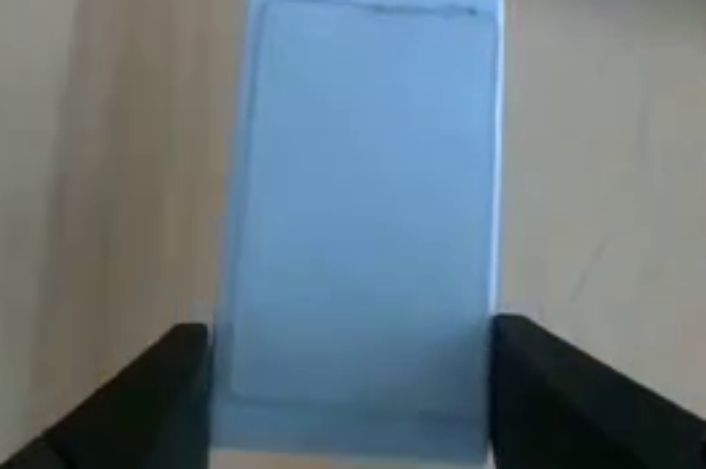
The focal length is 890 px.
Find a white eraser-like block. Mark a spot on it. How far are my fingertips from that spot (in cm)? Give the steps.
Where the fingertips would meet: at (372, 372), depth ≈ 10.9 cm
White eraser-like block: at (357, 305), depth ≈ 10.5 cm
Forward = object depth − fingertip depth = 10.5 − 10.9 = -0.4 cm
Right of the fingertips ≈ -0.2 cm
Down from the fingertips ≈ -0.9 cm
Straight-line distance = √(forward² + right² + down²) = √((-0.4)² + (-0.2)² + (-0.9)²) = 1.0 cm
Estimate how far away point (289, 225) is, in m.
0.107
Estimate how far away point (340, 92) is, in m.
0.109
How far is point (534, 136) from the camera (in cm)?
16.3
